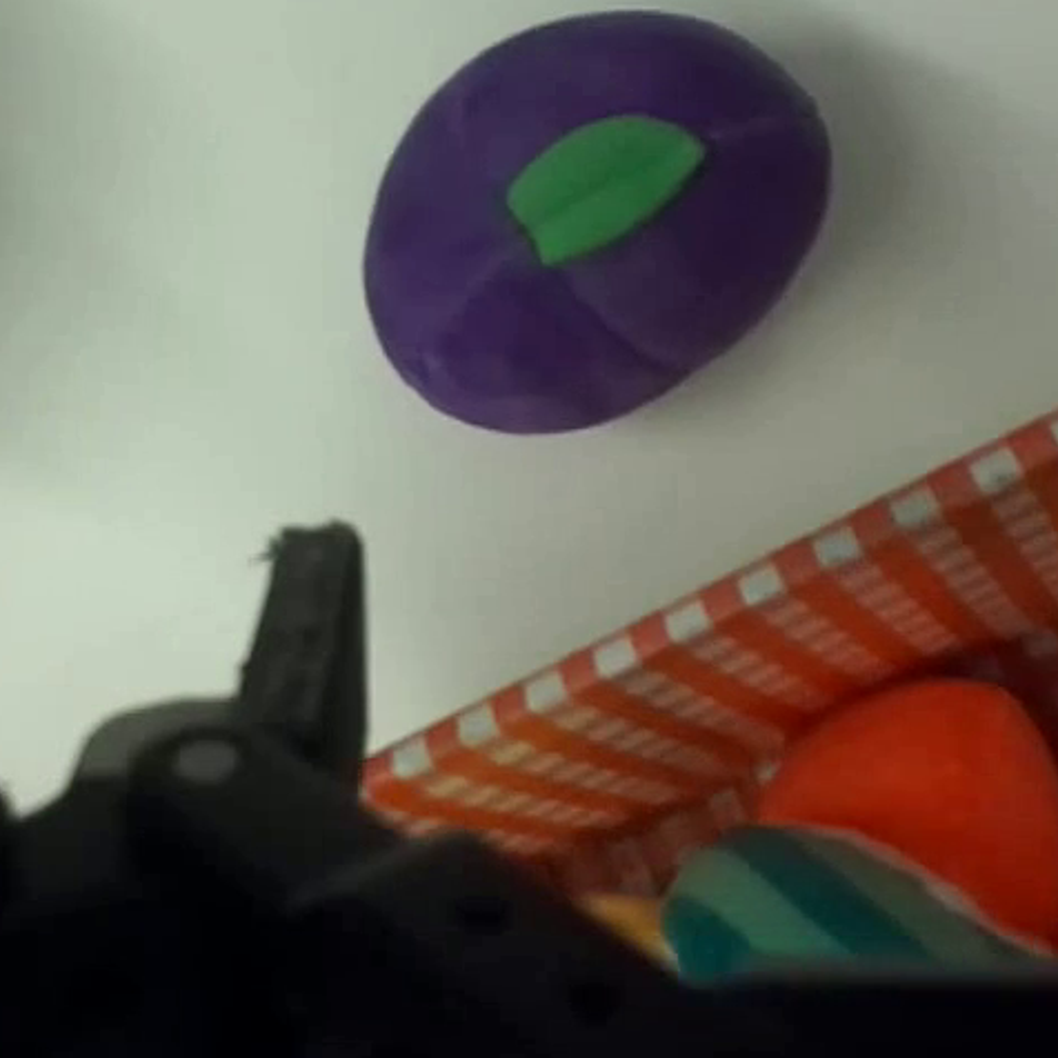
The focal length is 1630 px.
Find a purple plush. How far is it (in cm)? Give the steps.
Pixel: (601, 221)
Edge pixels: (415, 388), (754, 48)
Apparent size = sqrt((754 - 415)**2 + (388 - 48)**2) = 480 px
Physical size ~ 7.9 cm
Depth = focal length * physical size / apparent size = 1630 * 7.9 / 480 = 26.8 cm
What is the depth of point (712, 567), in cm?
30.6
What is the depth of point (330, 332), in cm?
33.5
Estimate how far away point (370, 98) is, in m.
0.337
